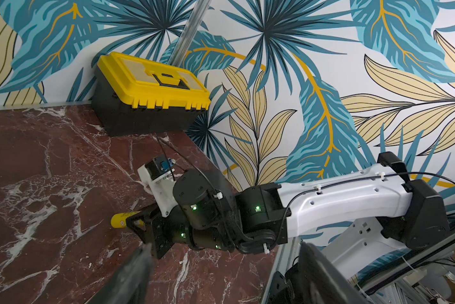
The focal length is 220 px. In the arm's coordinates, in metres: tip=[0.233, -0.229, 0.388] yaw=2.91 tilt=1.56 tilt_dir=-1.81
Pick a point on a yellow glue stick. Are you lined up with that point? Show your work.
Yellow glue stick: at (120, 220)
Going straight down, the gripper lands: below the image
Offset right in the image ≈ -0.029 m
Offset up in the image ≈ 0.241 m
Image right, in the arm's axes = (cos(yaw), sin(yaw)) = (cos(2.91), sin(2.91)) = (-0.973, 0.230)
Image up, in the arm's axes = (-sin(yaw), cos(yaw)) = (-0.230, -0.973)
Move = offset right × image right + offset up × image up = -0.029 × (-0.973, 0.230) + 0.241 × (-0.230, -0.973) = (-0.027, -0.241) m
Goal = tip + move = (0.233, -0.229) + (-0.027, -0.241) = (0.206, -0.470) m
Length of the move = √((-0.027)² + (-0.241)²) = 0.243 m
Lined up (within 0.02 m)? 0.243 ≥ 0.02, so no
